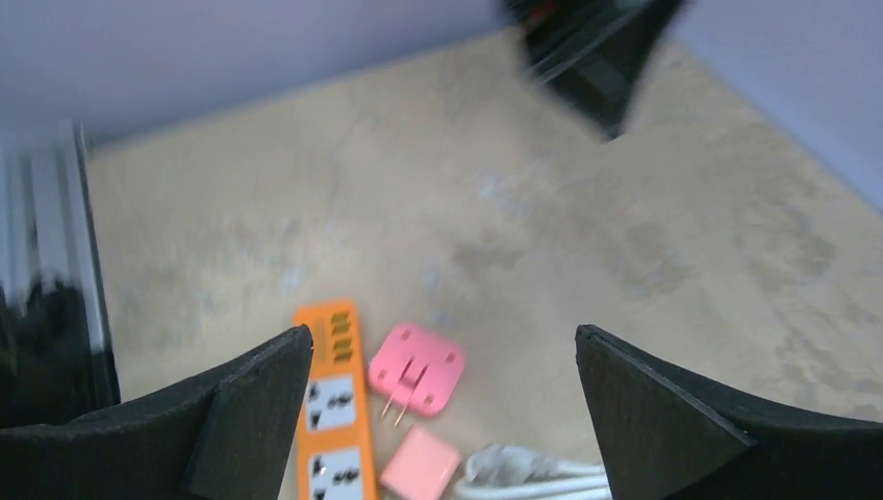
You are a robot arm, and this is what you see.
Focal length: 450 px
Question: Viewing the camera frame correctly, on which side of the gripper is the orange power strip, right or left?
Answer: left

Question: If the gripper moves left in the camera's view, relative to the orange power strip is it heading toward it or away from it?
Answer: toward it

